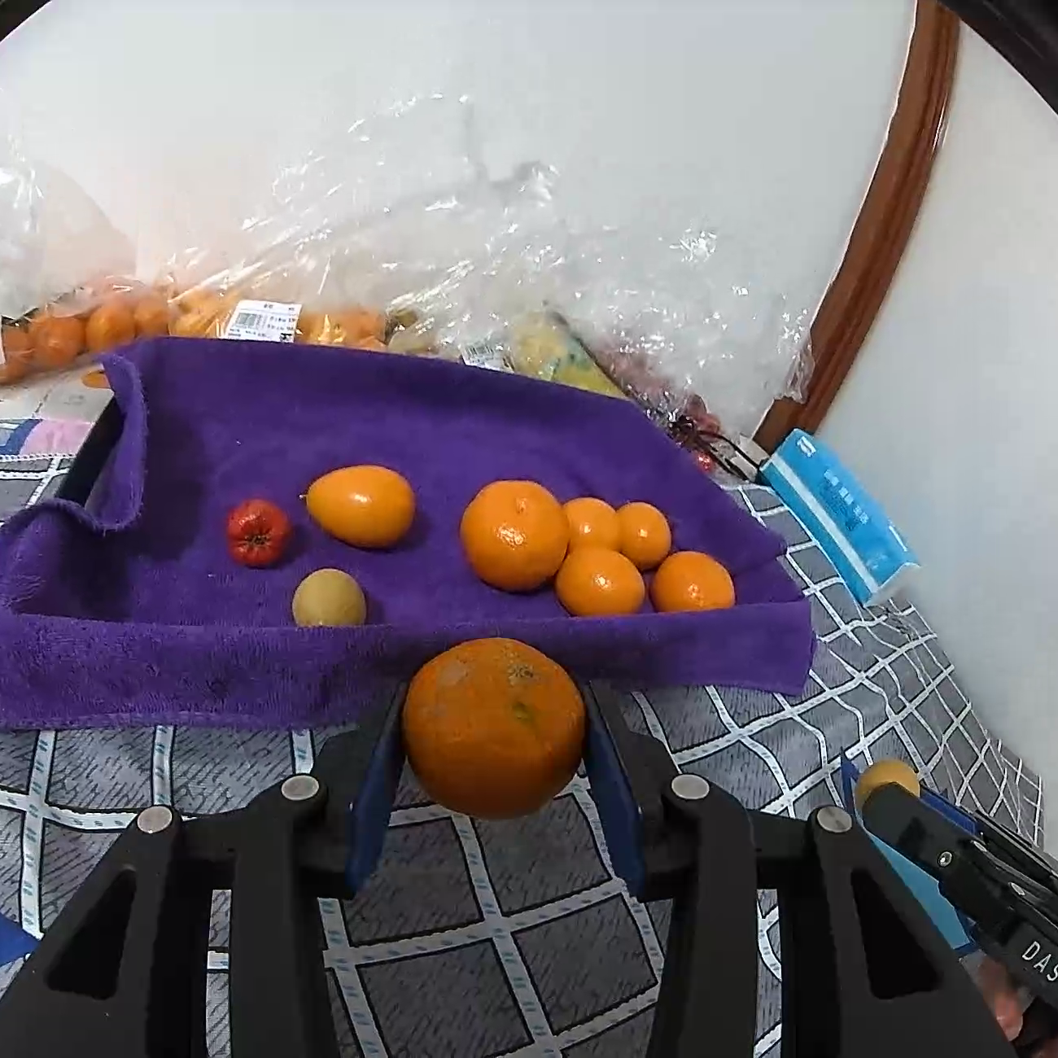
- After swapping the positions of the small red ribbed fruit @ (259, 531) and the big orange @ (513, 534) in an editor, which side of the big orange @ (513, 534) is the small red ribbed fruit @ (259, 531) on, left or right? Return JSON.
- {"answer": "right"}
- Stitching this image onto the left end of a panorama, would the small red ribbed fruit @ (259, 531) sit nearer the stitch line than the far edge? Return JSON.
- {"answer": "no"}
- Which way should the camera pan to bring the grey checked cover @ (95, 780) to the middle of the frame: left or right? Return JSON.
- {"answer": "left"}
- Which direction should the big orange @ (513, 534) be pushed, away from the camera or toward the camera, so it ends up the same distance from the lens as the large orange @ (492, 726)? Return JSON.
- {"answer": "toward the camera"}
